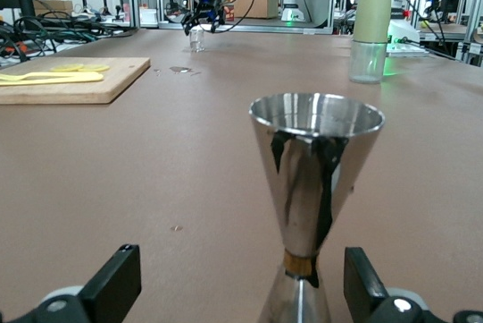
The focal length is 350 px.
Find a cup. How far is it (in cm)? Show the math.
Pixel: (366, 55)
Edges: (350, 61), (384, 64)
Span in pixels = √((384 - 350)² + (64 - 61)²) = 34 px
True span ≈ 7.0 cm
Distance = focal length × true span / span in pixels = 350 × 7.0 / 34 = 72.1 cm
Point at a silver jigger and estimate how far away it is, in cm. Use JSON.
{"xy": [314, 138], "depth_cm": 9.3}
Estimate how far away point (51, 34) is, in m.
1.183
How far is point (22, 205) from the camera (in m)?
0.259
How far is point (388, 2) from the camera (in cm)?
67.3
